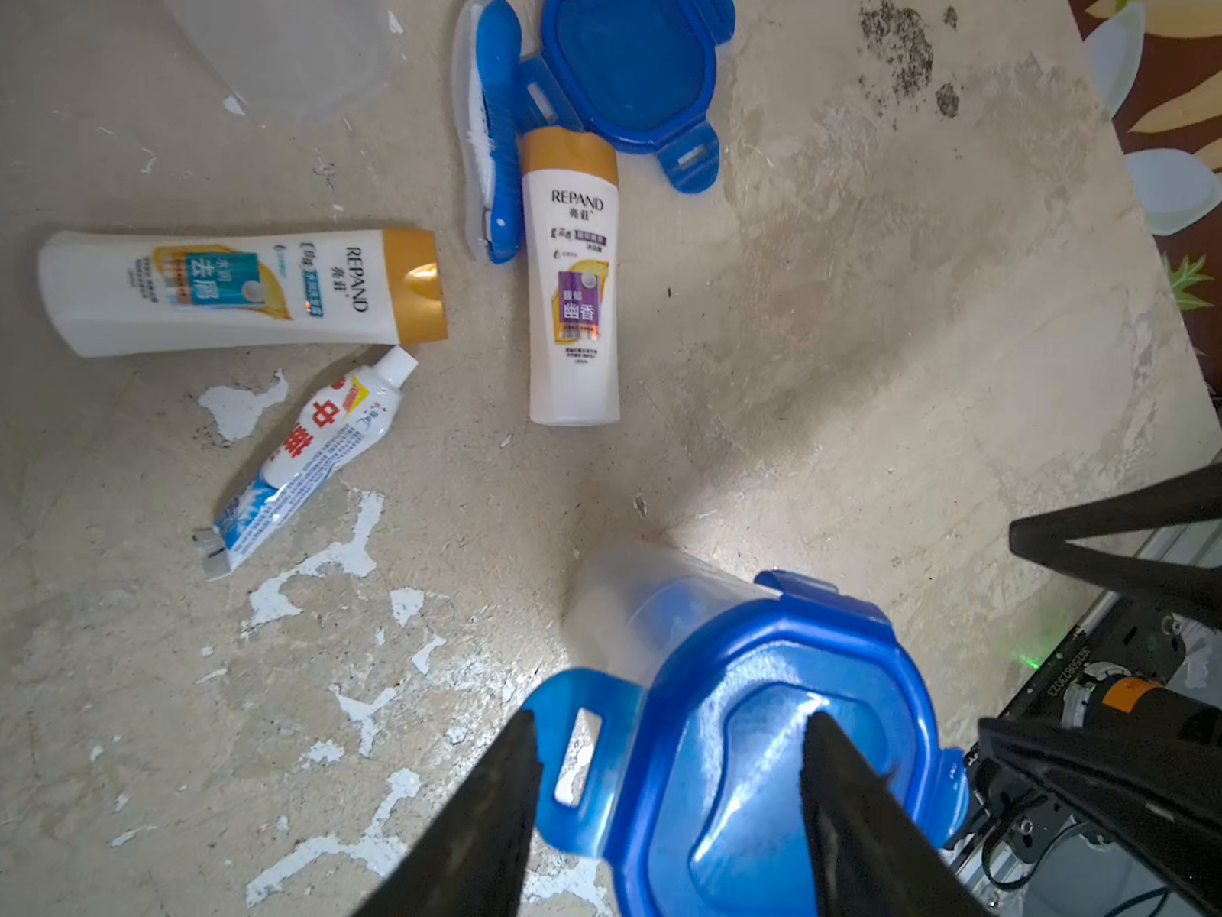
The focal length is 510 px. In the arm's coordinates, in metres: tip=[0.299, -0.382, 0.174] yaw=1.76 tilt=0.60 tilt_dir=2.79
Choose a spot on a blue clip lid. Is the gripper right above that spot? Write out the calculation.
Blue clip lid: at (776, 762)
Going straight down, the gripper lands at: (644, 703)
Offset right in the image ≈ 0.032 m
Offset up in the image ≈ -0.016 m
Image right, in the arm's axes = (cos(yaw), sin(yaw)) = (cos(1.76), sin(1.76)) = (-0.188, 0.982)
Image up, in the arm's axes = (-sin(yaw), cos(yaw)) = (-0.982, -0.188)
Move = offset right × image right + offset up × image up = 0.032 × (-0.188, 0.982) + (-0.016) × (-0.982, -0.188) = (0.010, 0.034) m
Goal = tip + move = (0.299, -0.382) + (0.010, 0.034) = (0.309, -0.348) m
Distance to move = √(0.010² + 0.034²) = 0.035 m
Lined up (within 0.02 m)? 0.035 ≥ 0.02, so no
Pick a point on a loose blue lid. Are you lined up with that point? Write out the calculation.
Loose blue lid: at (631, 63)
Going straight down, the gripper lands at: (644, 703)
Offset right in the image ≈ 0.030 m (as if seen from straight overhead; perspective puts the point's pixel left of the landing spot)
Offset up in the image ≈ 0.232 m
Image right, in the arm's axes = (cos(yaw), sin(yaw)) = (cos(1.76), sin(1.76)) = (-0.188, 0.982)
Image up, in the arm's axes = (-sin(yaw), cos(yaw)) = (-0.982, -0.188)
Move = offset right × image right + offset up × image up = 0.030 × (-0.188, 0.982) + 0.232 × (-0.982, -0.188) = (-0.233, -0.014) m
Goal = tip + move = (0.299, -0.382) + (-0.233, -0.014) = (0.066, -0.396) m
Distance to move = √((-0.233)² + (-0.014)²) = 0.233 m
Lined up (within 0.02 m)? 0.233 ≥ 0.02, so no
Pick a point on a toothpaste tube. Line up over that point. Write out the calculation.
Toothpaste tube: at (306, 456)
Going straight down, the gripper lands at: (644, 703)
Offset right in the image ≈ -0.098 m
Offset up in the image ≈ 0.053 m
Image right, in the arm's axes = (cos(yaw), sin(yaw)) = (cos(1.76), sin(1.76)) = (-0.188, 0.982)
Image up, in the arm's axes = (-sin(yaw), cos(yaw)) = (-0.982, -0.188)
Move = offset right × image right + offset up × image up = -0.098 × (-0.188, 0.982) + 0.053 × (-0.982, -0.188) = (-0.034, -0.106) m
Goal = tip + move = (0.299, -0.382) + (-0.034, -0.106) = (0.265, -0.488) m
Distance to move = √((-0.034)² + (-0.106)²) = 0.111 m
Already lined up (within 0.02 m)? 0.111 ≥ 0.02, so no
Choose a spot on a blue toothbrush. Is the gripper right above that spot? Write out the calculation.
Blue toothbrush: at (493, 135)
Going straight down, the gripper lands at: (644, 703)
Offset right in the image ≈ -0.032 m
Offset up in the image ≈ 0.183 m
Image right, in the arm's axes = (cos(yaw), sin(yaw)) = (cos(1.76), sin(1.76)) = (-0.188, 0.982)
Image up, in the arm's axes = (-sin(yaw), cos(yaw)) = (-0.982, -0.188)
Move = offset right × image right + offset up × image up = -0.032 × (-0.188, 0.982) + 0.183 × (-0.982, -0.188) = (-0.174, -0.066) m
Goal = tip + move = (0.299, -0.382) + (-0.174, -0.066) = (0.125, -0.448) m
Distance to move = √((-0.174)² + (-0.066)²) = 0.186 m
Lined up (within 0.02 m)? 0.186 ≥ 0.02, so no
